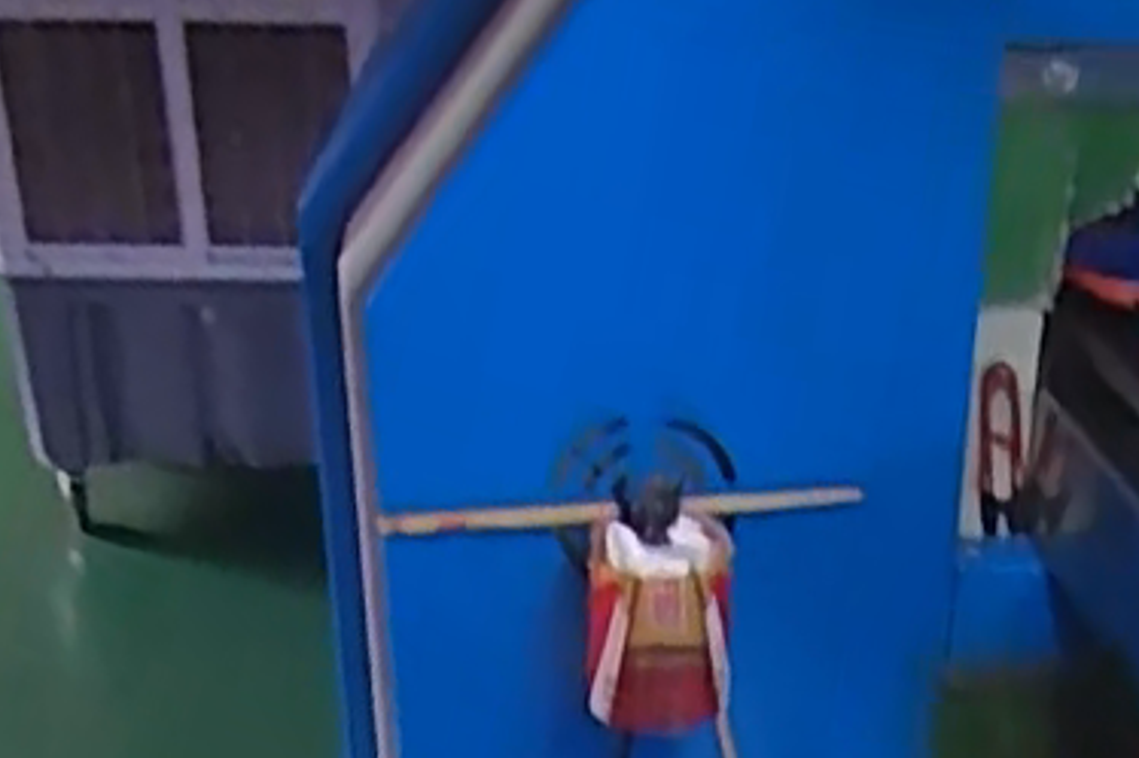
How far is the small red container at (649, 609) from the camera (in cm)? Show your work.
Edges: (682, 510), (678, 734)
True span: about 10.4 cm
Span in the image = sqrt((682 - 678)^2 + (734 - 510)^2) = 224 px
Focal length: about 1720 px
Depth = focal length * true span / span in the image = 1720 * 10.4 / 224 = 79.9 cm
